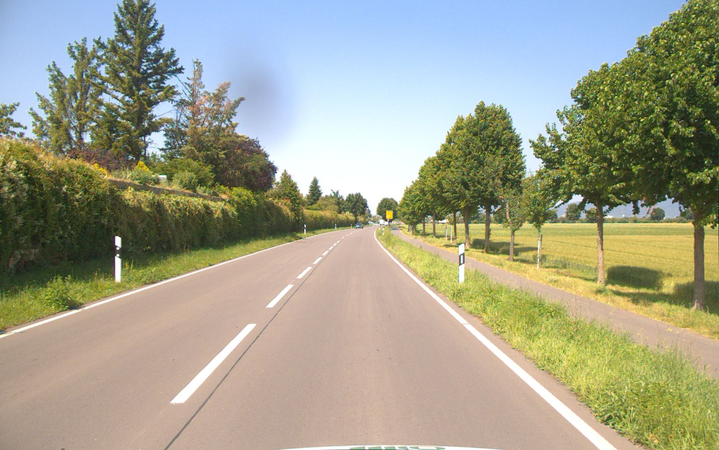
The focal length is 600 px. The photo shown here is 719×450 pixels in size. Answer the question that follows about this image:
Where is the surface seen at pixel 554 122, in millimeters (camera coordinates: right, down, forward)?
(7747, -3850, 24793)

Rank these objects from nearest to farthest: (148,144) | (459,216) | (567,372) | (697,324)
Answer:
(567,372)
(697,324)
(148,144)
(459,216)

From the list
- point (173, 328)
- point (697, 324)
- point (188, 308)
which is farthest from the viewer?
point (697, 324)

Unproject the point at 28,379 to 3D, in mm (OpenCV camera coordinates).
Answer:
(-3411, 1521, 6122)

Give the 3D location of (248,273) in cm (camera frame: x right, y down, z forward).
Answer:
(-353, 149, 1822)

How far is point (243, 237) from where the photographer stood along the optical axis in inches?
1509

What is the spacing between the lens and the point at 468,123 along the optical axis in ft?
154

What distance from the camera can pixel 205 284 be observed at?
14.9 metres

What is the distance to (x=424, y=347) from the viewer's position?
297 inches

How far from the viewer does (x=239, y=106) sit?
133 ft

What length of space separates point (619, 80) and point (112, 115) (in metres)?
29.7

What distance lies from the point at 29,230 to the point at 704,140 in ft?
54.0

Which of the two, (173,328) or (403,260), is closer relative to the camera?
(173,328)

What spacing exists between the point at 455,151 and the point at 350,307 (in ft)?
144

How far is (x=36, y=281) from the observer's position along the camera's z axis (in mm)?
12907

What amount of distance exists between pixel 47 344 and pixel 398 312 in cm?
534

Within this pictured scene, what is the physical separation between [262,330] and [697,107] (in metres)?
12.4

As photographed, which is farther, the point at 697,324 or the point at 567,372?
the point at 697,324

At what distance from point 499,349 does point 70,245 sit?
478 inches

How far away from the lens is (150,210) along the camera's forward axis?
65.8ft

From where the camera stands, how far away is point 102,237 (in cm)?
1737

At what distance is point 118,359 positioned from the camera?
685 centimetres

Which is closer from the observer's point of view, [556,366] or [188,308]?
[556,366]
